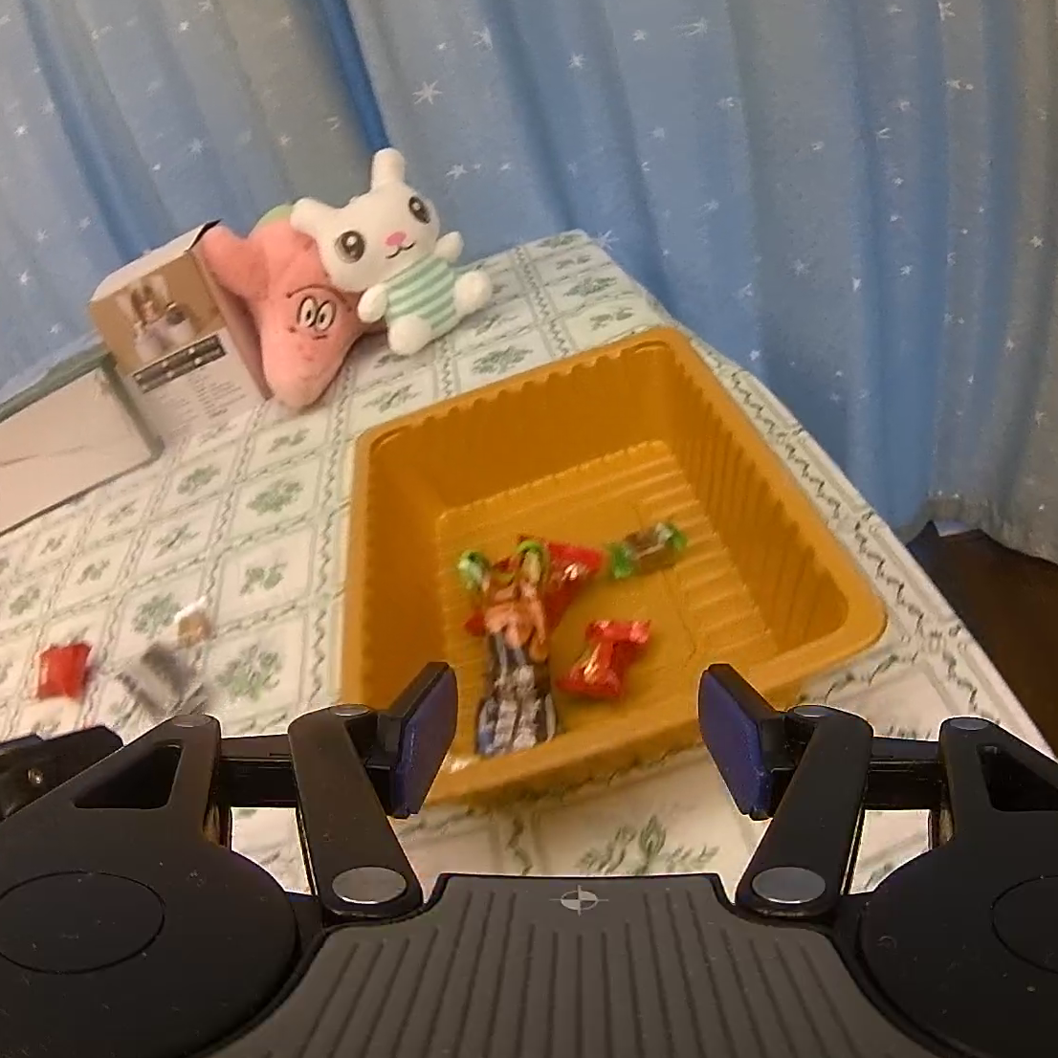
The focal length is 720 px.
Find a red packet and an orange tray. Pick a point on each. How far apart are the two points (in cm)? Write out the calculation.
Red packet: pixel (61, 664), depth: about 41.6 cm
Orange tray: pixel (614, 439), depth: about 45.7 cm
Gap across the image: about 43.0 cm
Depth gap = 45.7 - 41.6 = 4.1 cm
Straight-line distance = sqrt(gap across the image^2 + depth gap^2) = sqrt(43.0^2 + 4.1^2) = 43.2 cm
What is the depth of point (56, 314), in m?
0.881
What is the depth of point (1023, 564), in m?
1.161
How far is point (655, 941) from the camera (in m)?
0.051
